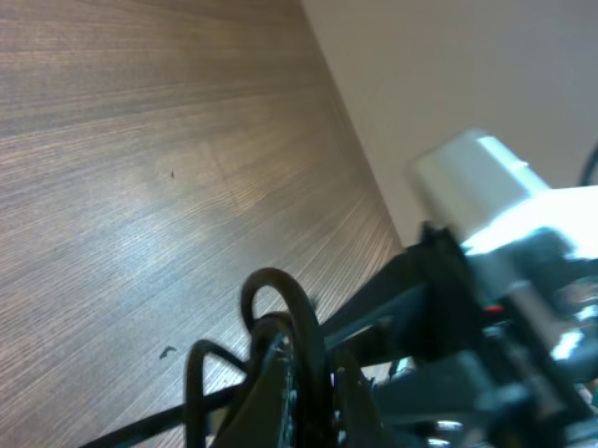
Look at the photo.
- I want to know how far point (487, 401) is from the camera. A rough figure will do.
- Somewhere near 13cm.
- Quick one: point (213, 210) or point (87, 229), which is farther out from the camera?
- Point (213, 210) is further away.
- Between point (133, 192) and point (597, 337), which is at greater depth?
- My answer is point (133, 192).
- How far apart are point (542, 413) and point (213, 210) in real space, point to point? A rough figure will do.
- Close to 40cm.
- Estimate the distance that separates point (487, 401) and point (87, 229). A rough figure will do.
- Somewhere around 33cm.
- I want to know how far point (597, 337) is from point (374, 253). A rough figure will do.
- That's roughly 67cm.
